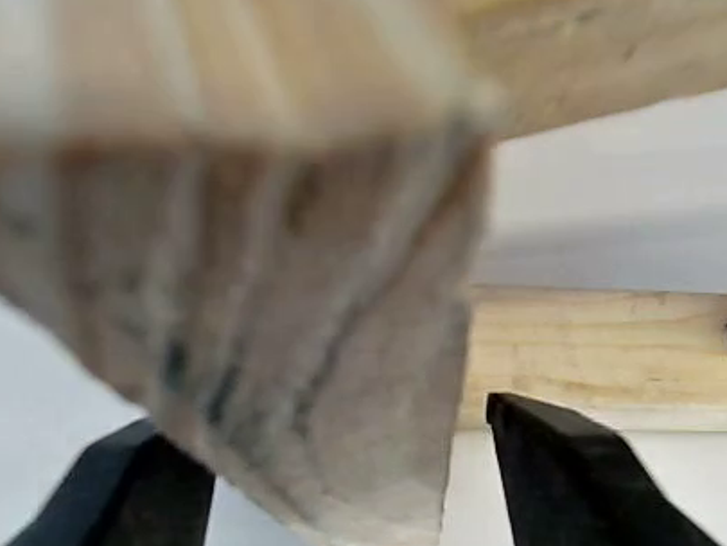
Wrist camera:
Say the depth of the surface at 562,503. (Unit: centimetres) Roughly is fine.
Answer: 7cm
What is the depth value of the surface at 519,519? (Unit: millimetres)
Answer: 85mm
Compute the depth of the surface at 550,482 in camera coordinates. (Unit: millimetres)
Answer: 73mm
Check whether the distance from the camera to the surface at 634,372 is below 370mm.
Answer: yes
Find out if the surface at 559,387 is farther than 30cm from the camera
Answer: no
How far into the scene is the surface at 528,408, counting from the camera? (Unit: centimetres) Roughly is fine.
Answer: 8cm
